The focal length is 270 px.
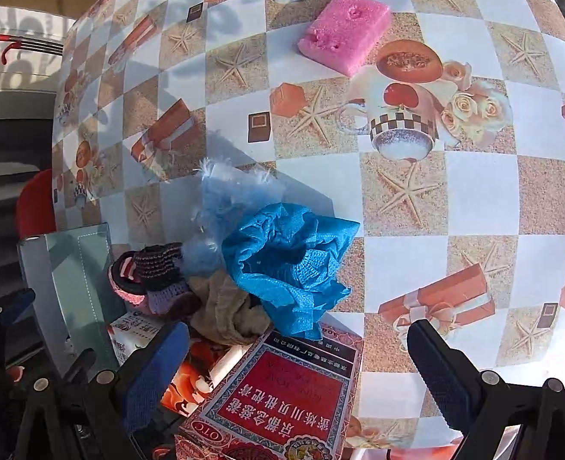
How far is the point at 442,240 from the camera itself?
172 mm

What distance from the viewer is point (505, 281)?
15.5cm

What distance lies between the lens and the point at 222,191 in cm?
18.4

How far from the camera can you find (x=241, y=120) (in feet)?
0.696

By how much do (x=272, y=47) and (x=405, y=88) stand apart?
117 mm

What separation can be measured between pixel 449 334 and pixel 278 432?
163mm

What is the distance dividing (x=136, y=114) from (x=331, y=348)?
0.312 metres

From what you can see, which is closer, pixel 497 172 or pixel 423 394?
pixel 497 172

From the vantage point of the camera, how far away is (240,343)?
0.590 feet

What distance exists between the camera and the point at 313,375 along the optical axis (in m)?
0.151

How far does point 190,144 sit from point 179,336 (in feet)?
0.621

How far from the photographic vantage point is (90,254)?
26.8 centimetres

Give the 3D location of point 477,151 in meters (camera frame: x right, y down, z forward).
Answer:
(0.144, -0.061, 0.152)

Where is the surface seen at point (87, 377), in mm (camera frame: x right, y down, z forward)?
(-160, 115, 145)

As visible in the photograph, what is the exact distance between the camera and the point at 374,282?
0.196 metres

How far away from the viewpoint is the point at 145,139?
253 millimetres

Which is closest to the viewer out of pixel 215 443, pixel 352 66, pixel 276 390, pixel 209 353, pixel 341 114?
pixel 215 443

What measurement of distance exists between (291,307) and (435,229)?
119mm

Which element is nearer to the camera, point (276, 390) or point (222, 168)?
point (276, 390)

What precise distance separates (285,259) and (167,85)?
227mm

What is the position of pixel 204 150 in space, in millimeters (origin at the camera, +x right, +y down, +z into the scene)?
(-72, -73, 229)

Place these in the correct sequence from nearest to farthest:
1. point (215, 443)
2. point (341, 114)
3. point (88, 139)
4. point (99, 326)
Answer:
point (215, 443) → point (341, 114) → point (99, 326) → point (88, 139)

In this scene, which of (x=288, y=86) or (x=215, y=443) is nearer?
(x=215, y=443)
